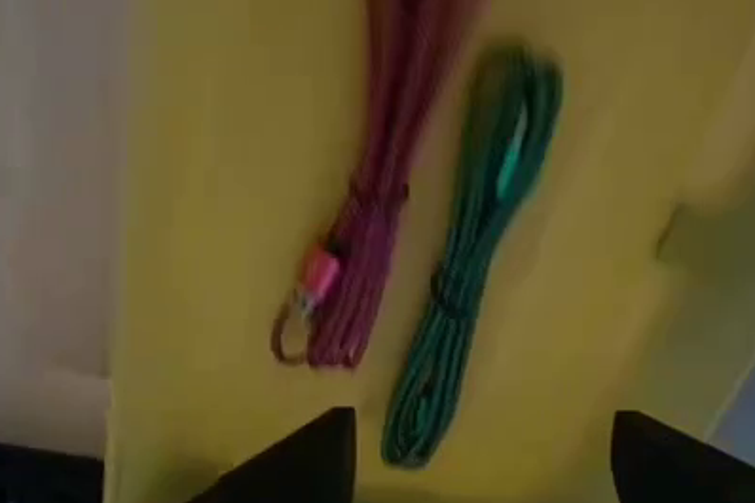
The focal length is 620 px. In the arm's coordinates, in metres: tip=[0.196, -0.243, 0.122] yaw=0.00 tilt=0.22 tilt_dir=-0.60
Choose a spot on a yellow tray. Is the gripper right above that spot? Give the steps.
Yellow tray: at (220, 270)
Where the gripper would land: (403, 236)
Gap right in the image ≈ -0.065 m
Gap up in the image ≈ -0.014 m
Image right, in the arm's axes = (cos(yaw), sin(yaw)) = (cos(0.00), sin(0.00)) = (1.000, 0.000)
Image up, in the arm's axes = (-sin(yaw), cos(yaw)) = (0.000, 1.000)
Move = gap right × image right + gap up × image up = -0.065 × (1.000, 0.000) + (-0.014) × (0.000, 1.000) = (-0.065, -0.014) m
Goal = tip + move = (0.196, -0.243) + (-0.065, -0.014) = (0.131, -0.257) m
Length of the move = √((-0.065)² + (-0.014)²) = 0.066 m
Lined up (within 0.02 m)? 0.066 ≥ 0.02, so no
